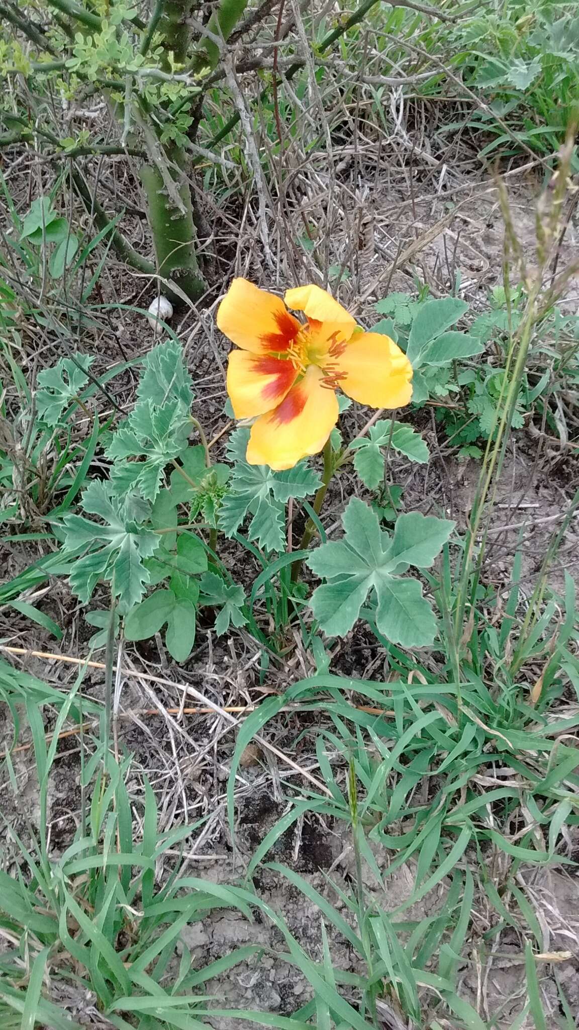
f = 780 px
* **the flower center - width:** 2.1 centimetres.
* **the orange flower petal at (295, 424) camera depth:** 30.3 centimetres.
* **true width of the yellow flower:** 7.8 centimetres.
* **the orange flower petal at (295, 424) max extent:** 3.9 centimetres.
